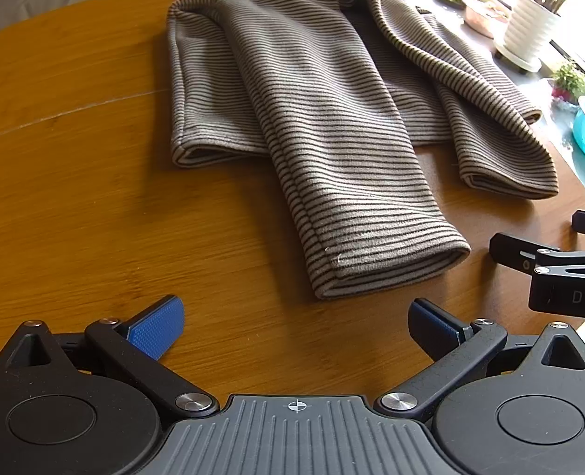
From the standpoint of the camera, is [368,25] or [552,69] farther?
[552,69]

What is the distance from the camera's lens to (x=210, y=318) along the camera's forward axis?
0.626 feet

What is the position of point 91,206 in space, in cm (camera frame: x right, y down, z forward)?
(-13.7, -1.9, 20.9)

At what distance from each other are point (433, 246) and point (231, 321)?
0.128 metres

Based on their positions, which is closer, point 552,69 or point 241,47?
point 241,47

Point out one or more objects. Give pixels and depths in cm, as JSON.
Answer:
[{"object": "wooden table", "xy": [61, 198], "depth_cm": 20.8}]

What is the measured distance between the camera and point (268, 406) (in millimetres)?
63

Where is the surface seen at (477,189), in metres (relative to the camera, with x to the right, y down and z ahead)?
(0.156, -0.038, 0.264)

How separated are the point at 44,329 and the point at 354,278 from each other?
15.9 centimetres

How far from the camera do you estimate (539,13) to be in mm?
1187

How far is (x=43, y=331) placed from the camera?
81mm

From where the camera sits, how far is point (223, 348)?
0.602ft

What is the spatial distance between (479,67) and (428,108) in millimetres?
140

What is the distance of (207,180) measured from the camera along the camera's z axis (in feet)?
0.766

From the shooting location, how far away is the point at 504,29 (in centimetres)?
150.0

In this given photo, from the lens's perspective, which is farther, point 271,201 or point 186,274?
point 271,201

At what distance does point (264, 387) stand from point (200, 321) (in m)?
0.051

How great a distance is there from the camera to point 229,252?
211mm
